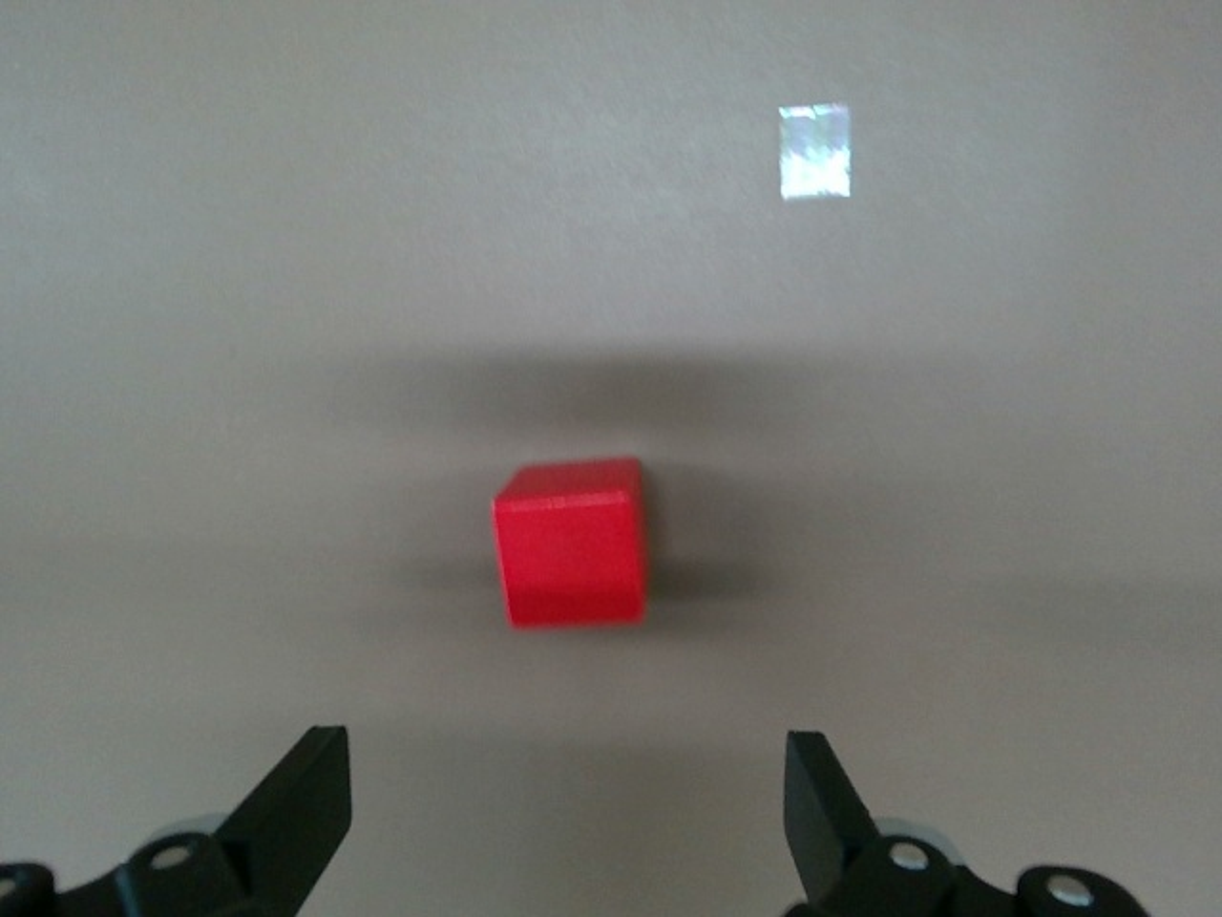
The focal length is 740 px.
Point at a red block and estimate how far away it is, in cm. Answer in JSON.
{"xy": [566, 520], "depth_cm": 24.3}
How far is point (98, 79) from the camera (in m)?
0.26
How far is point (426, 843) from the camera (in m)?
0.34
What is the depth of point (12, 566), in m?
0.32
